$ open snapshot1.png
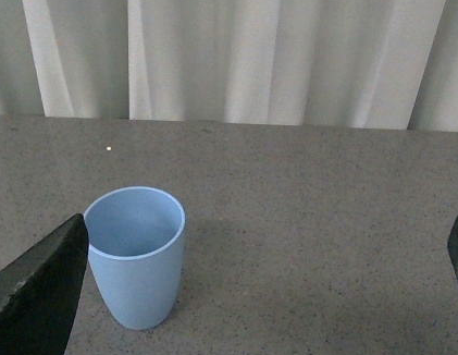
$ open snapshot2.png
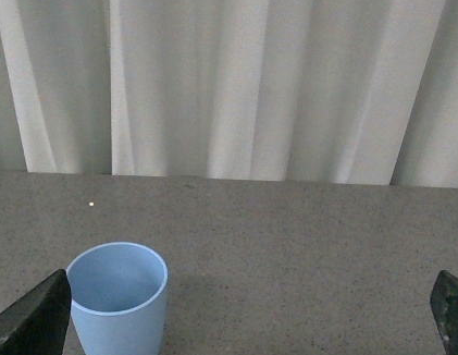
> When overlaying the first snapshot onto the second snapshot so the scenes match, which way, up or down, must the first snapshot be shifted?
down
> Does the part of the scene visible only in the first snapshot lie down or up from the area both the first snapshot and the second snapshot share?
down
